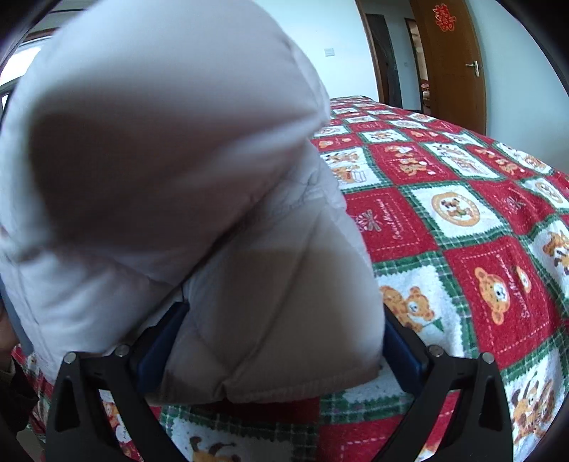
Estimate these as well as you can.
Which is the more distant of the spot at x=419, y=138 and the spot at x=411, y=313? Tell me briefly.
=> The spot at x=419, y=138, by depth.
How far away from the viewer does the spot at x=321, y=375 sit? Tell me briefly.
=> 7.4 centimetres, roughly.
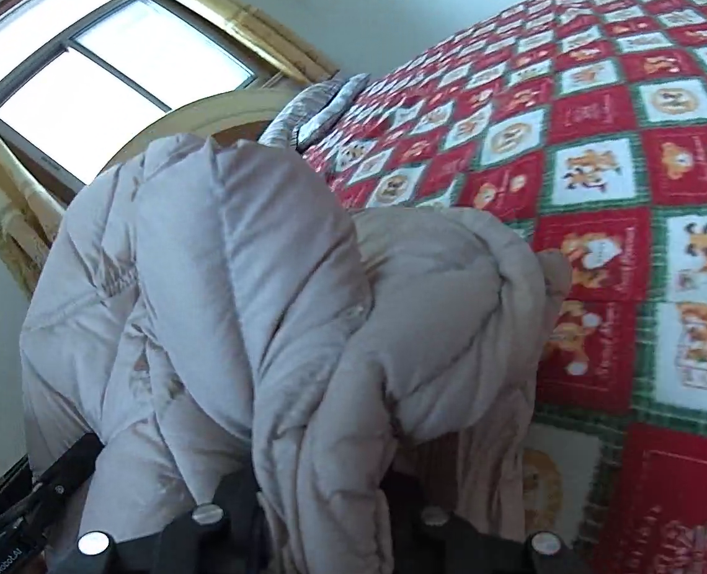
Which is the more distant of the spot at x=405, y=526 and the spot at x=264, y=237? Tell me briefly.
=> The spot at x=264, y=237, by depth.
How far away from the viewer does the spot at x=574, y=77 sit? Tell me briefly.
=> 34.7 centimetres, roughly.
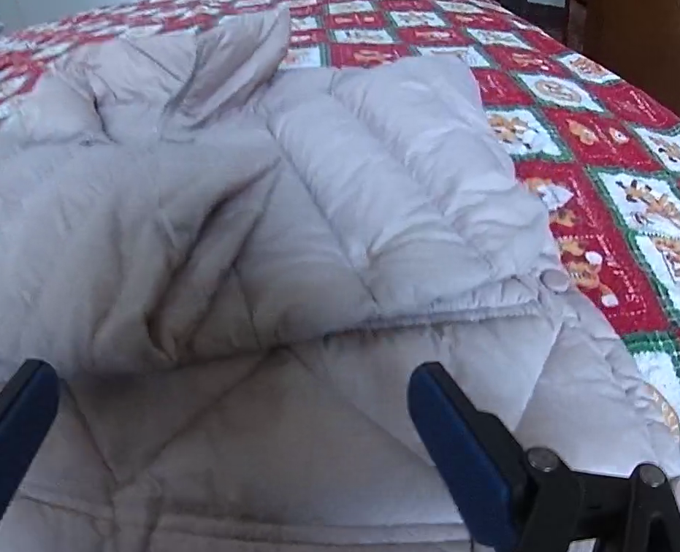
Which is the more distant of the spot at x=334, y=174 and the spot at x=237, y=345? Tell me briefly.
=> The spot at x=334, y=174, by depth.
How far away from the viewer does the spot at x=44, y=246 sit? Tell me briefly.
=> 14.9 centimetres, roughly.
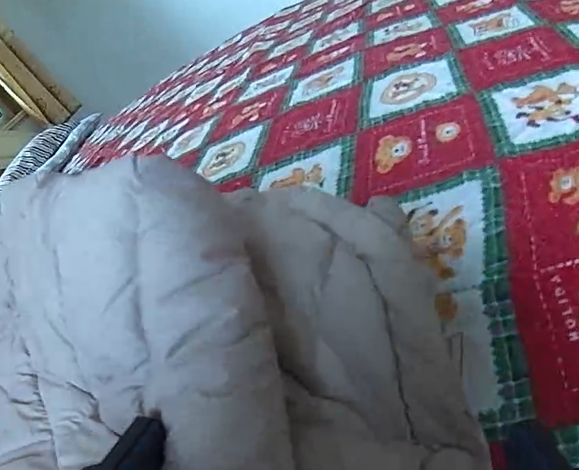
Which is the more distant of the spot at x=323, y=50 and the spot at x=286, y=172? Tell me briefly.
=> The spot at x=323, y=50, by depth.
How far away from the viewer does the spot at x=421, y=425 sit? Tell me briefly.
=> 11.0 centimetres, roughly.
